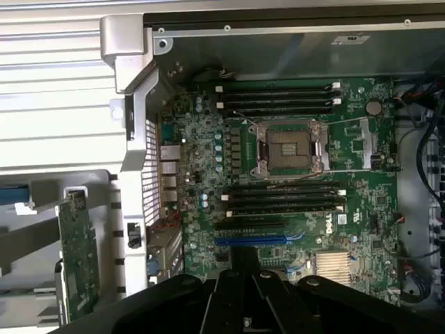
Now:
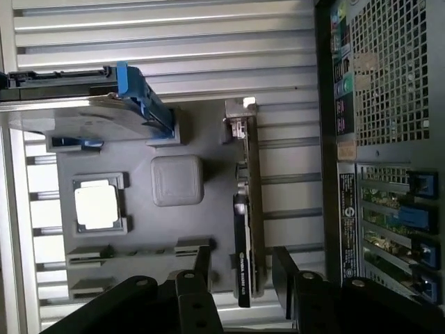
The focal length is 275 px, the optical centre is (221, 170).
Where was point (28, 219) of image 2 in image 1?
out of view
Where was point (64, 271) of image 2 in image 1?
out of view
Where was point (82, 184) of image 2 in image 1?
out of view
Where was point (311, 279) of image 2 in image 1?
on the gripper
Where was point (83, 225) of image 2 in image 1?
out of view
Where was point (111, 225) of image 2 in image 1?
out of view
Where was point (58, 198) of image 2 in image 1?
out of view
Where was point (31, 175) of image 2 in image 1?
out of view
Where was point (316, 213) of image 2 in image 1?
hidden
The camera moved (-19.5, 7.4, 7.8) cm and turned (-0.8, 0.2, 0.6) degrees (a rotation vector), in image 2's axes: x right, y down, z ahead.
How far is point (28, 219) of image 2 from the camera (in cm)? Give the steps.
In image 1: out of view, so can't triangulate
Depth: about 30.0 cm
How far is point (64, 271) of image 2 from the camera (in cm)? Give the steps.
In image 1: out of view, so can't triangulate
Depth: about 30.3 cm
